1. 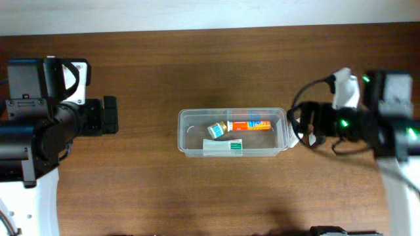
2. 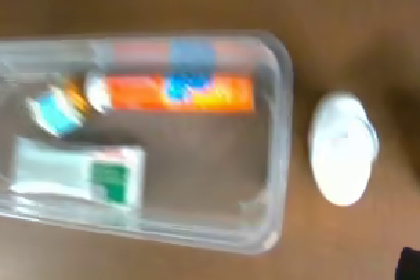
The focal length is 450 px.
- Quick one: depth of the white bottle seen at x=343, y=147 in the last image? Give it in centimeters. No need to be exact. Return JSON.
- {"estimate_cm": 23}
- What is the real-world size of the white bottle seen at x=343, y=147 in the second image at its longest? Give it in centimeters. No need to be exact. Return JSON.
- {"estimate_cm": 7}
